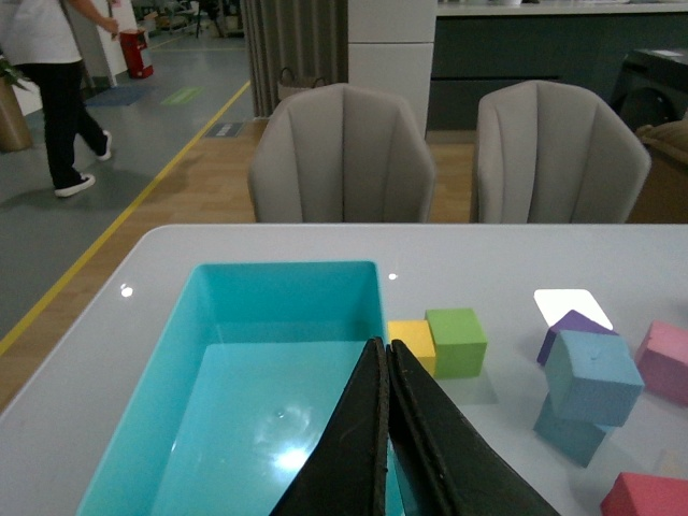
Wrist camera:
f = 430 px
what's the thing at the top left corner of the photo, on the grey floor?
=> a person walking
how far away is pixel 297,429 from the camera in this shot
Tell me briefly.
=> It's roughly 47.6 centimeters from the lens.
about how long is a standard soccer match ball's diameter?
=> a full-size soccer ball is about 22 cm across.
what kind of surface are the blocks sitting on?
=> a glossy white table
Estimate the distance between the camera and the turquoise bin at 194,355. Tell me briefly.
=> Somewhere near 53.1 centimeters.
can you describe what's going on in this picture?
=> a dark gripper reaches over a white table with an empty turquoise bin and several colored blocks on it. two light grey chairs sit on the far side of the table. in the background, someone in a white top and dark pants is walking by.
